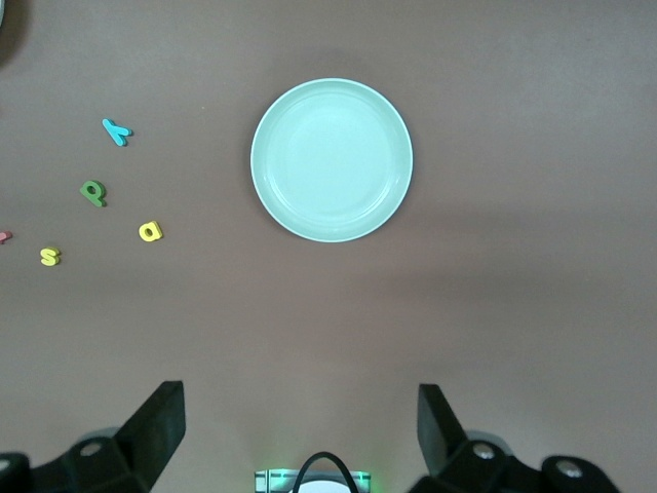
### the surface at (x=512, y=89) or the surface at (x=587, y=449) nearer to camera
The surface at (x=512, y=89).

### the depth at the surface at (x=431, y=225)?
21.3in.

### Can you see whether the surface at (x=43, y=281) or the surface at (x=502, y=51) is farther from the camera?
The surface at (x=43, y=281).

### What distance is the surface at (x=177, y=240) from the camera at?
21.3in.

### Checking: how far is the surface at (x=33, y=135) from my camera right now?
19.4in.

